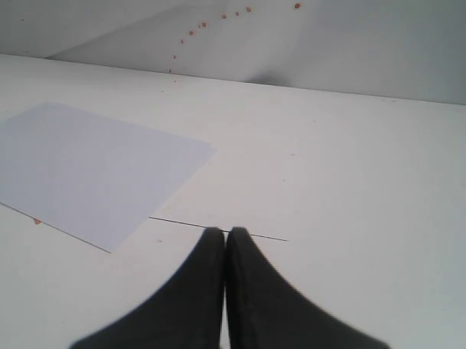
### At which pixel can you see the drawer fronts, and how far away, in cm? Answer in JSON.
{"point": null, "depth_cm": null}

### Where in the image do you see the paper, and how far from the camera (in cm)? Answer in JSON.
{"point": [83, 169], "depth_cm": 45}

